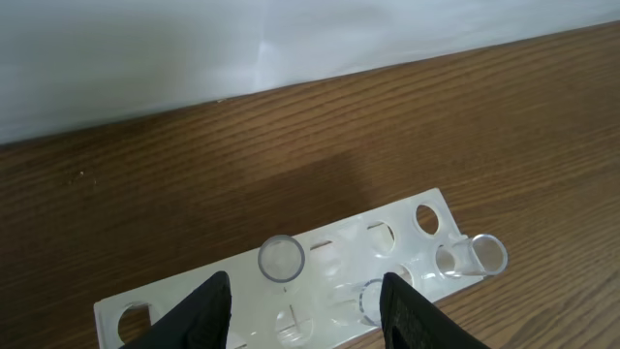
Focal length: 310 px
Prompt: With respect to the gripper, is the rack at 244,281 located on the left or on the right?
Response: left

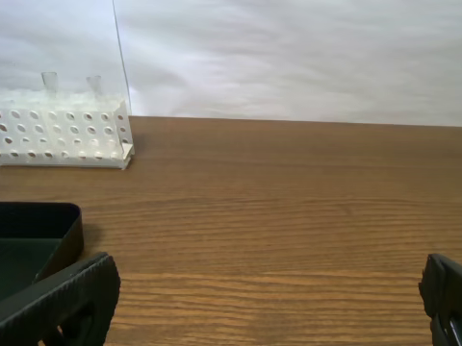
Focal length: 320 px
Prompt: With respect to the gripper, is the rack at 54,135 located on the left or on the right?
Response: left

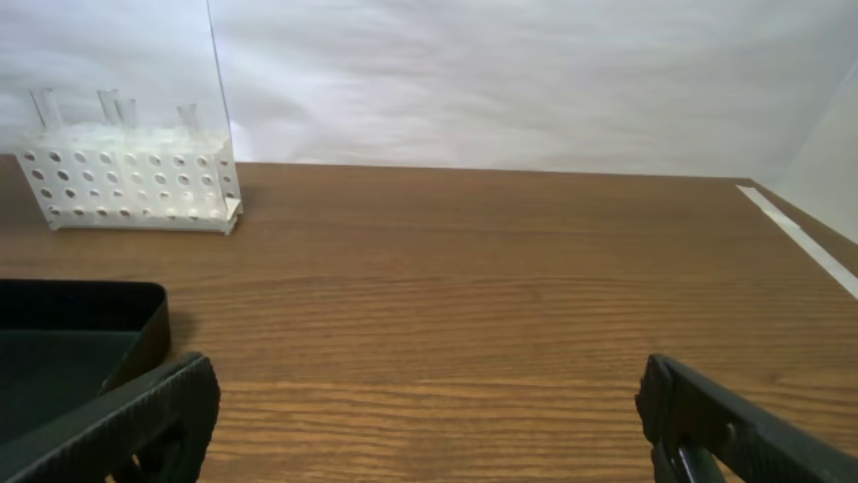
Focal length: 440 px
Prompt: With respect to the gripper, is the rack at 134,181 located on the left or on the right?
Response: left

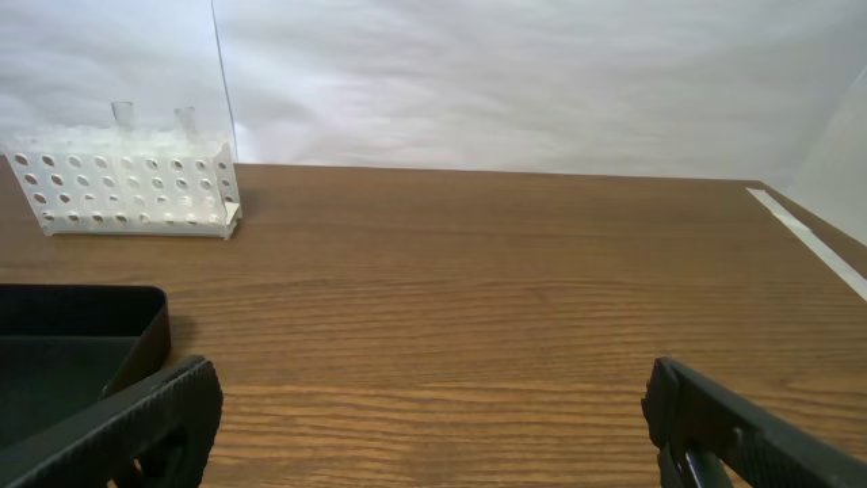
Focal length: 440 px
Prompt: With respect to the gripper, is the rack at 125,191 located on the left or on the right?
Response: left

